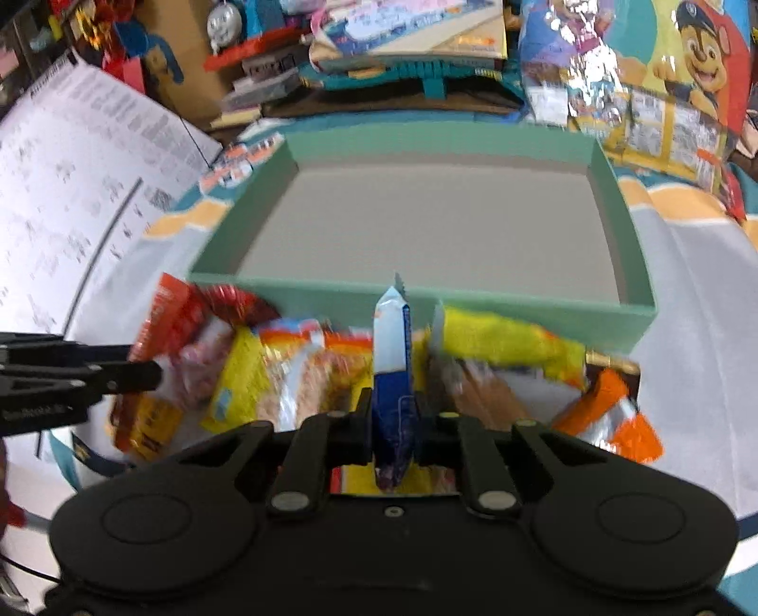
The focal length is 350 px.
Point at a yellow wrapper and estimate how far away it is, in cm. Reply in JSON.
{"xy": [482, 336], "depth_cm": 19.6}
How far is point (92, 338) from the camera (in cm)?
31.5
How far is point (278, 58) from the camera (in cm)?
60.3
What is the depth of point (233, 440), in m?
0.077
